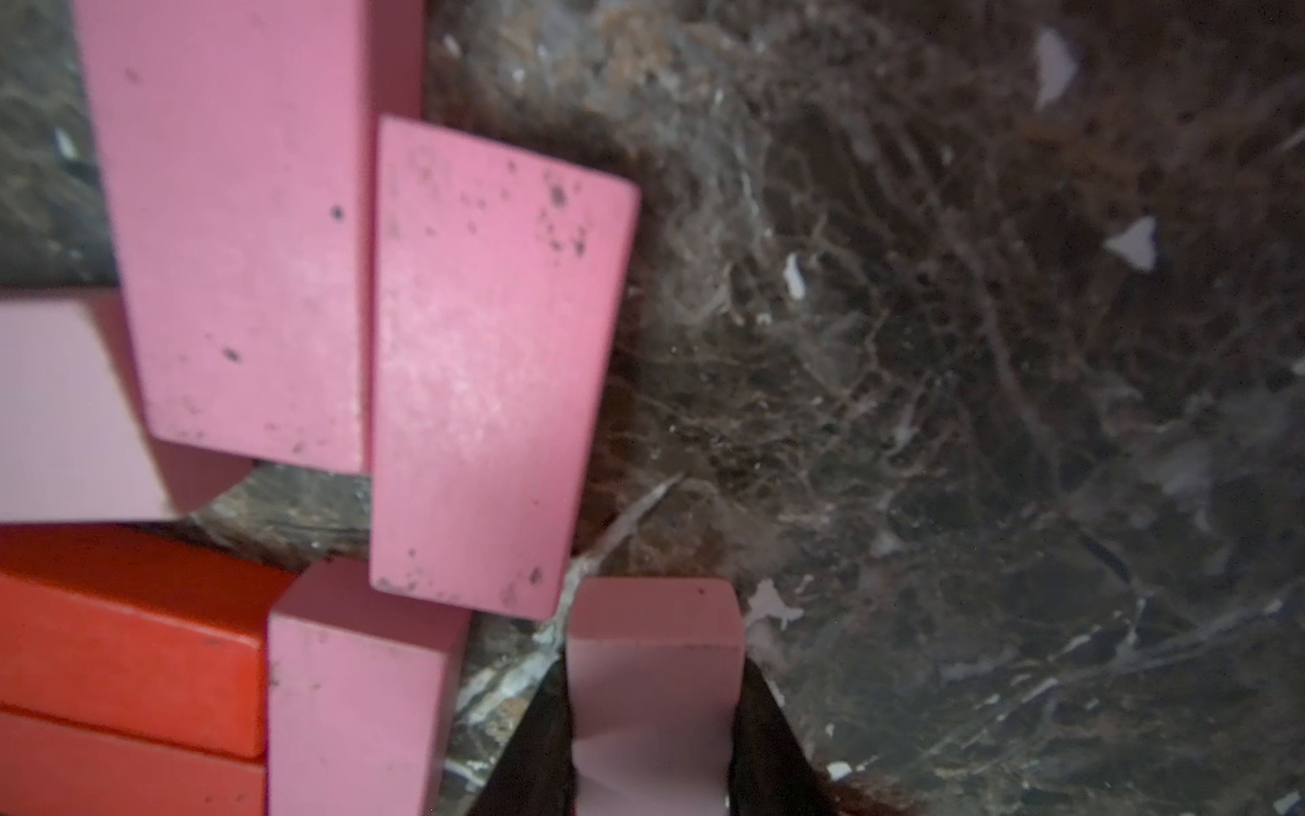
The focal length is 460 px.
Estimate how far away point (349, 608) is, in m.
0.08
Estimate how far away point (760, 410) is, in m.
0.08
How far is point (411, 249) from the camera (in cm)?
5.3
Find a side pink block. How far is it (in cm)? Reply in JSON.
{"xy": [654, 636], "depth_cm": 7.6}
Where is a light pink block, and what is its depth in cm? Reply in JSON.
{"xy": [156, 477], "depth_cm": 6.3}
